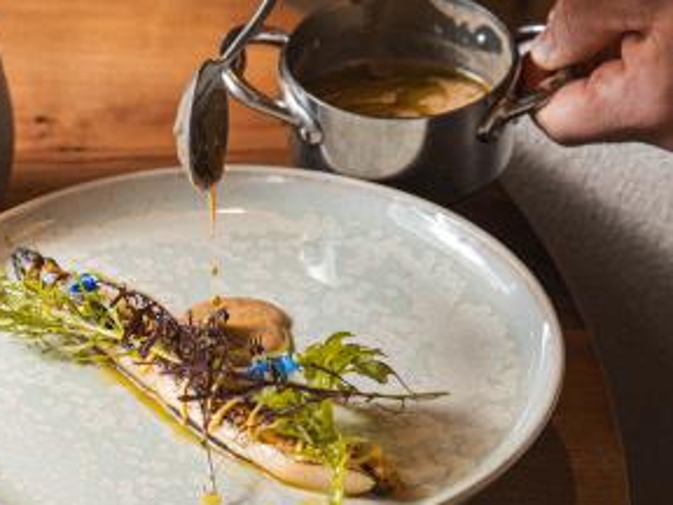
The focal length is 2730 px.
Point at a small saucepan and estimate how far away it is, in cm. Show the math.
Position in the image: (396, 40)
Edge pixels: (223, 73), (545, 101)
Apparent size = √((545 - 223)² + (101 - 73)²) = 323 px
Real size ≈ 13.8 cm
Distance from the camera = focal length × real size / apparent size = 2730 × 13.8 / 323 = 116.6 cm
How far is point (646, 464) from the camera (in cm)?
132.7
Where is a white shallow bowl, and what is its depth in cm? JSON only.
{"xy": [148, 461], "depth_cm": 103.4}
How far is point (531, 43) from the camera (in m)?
1.20
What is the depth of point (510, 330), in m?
1.09
